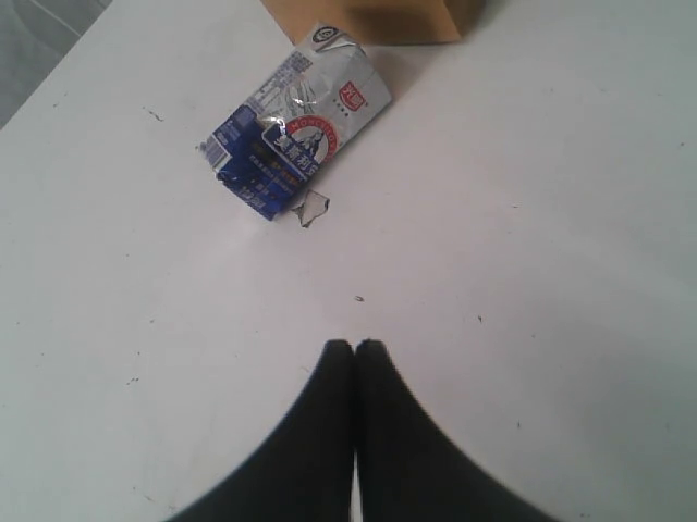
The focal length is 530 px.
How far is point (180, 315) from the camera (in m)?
0.30
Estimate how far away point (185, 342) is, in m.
0.29
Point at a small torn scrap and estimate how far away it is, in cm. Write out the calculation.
Location: (316, 206)
Edge pixels: (299, 221), (322, 195)
Apparent size = sqrt((322 - 299)^2 + (221 - 195)^2) = 35 px
Physical size ≈ 1.9 cm
Distance = focal length * physical size / apparent size = 530 * 1.9 / 35 = 28.8 cm
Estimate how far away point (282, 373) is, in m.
0.24
